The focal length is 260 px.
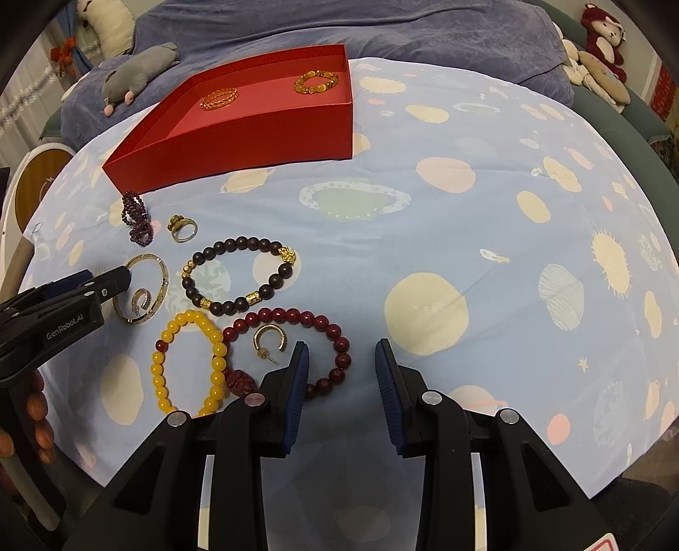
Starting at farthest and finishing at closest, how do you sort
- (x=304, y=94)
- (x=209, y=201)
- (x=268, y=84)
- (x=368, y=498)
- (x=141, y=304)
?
(x=268, y=84)
(x=304, y=94)
(x=209, y=201)
(x=141, y=304)
(x=368, y=498)

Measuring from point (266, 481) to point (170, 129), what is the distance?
1.282 feet

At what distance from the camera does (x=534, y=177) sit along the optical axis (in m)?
0.178

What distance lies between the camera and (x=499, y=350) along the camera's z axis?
0.391ft

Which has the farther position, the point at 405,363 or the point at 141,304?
the point at 141,304

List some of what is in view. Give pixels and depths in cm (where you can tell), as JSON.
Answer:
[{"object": "gold C-shaped earring", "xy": [269, 339], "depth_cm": 13.2}, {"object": "yellow bead bracelet", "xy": [186, 360]}, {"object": "pale blue bedsheet", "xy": [424, 221], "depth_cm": 15.9}, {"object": "gold ring", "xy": [183, 229]}, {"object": "dark red bead bracelet", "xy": [296, 318]}, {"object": "purple bead strand", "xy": [138, 218]}]

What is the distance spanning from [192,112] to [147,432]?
1.280ft

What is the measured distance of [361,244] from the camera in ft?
0.502

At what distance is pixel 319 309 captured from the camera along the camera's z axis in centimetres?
13.7

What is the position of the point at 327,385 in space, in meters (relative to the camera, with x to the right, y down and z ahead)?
(-0.006, 0.047, 0.117)

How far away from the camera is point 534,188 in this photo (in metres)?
0.172

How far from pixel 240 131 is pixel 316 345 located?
0.514ft

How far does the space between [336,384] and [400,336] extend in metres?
0.039

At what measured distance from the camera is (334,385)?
119mm

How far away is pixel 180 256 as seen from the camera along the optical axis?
159 millimetres

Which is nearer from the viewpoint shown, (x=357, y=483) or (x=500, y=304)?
(x=357, y=483)

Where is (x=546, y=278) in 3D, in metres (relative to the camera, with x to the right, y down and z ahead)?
(0.136, -0.005, 0.135)

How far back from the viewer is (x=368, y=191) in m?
0.172
